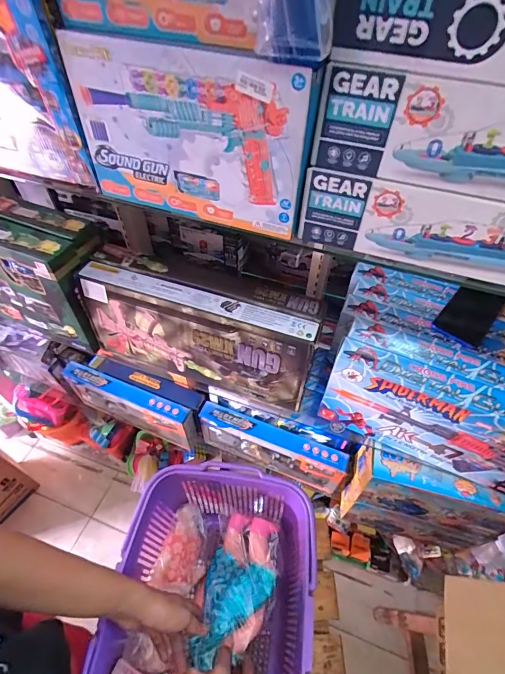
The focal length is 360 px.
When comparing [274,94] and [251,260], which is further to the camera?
[251,260]

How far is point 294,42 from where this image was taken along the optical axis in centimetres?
27.0

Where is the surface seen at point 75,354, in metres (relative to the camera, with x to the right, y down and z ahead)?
(-0.488, 0.048, 1.005)

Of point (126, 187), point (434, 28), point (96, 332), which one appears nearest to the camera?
point (434, 28)

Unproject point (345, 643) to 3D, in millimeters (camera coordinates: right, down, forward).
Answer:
(289, 949, 1130)

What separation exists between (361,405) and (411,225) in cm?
35.7

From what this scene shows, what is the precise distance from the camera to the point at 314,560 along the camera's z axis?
541mm

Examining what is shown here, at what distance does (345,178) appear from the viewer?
1.117 feet

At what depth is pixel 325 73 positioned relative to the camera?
288 millimetres

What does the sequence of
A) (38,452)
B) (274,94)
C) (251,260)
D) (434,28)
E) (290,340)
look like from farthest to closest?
(38,452), (251,260), (290,340), (274,94), (434,28)

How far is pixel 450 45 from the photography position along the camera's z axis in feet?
0.841

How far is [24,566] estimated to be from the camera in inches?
16.25

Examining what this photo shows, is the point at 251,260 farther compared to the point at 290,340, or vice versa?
the point at 251,260

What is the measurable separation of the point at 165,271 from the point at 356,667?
51.03 inches

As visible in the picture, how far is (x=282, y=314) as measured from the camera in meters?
0.598

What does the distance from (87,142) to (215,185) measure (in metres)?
0.155

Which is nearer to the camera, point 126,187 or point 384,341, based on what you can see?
point 126,187

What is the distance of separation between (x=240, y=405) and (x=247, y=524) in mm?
271

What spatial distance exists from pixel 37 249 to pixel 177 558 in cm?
59.0

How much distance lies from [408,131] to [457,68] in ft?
0.159

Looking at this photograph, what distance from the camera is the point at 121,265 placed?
2.179 ft

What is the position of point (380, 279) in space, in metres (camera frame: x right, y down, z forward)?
(0.236, -0.106, 0.671)

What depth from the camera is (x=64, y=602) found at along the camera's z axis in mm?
438
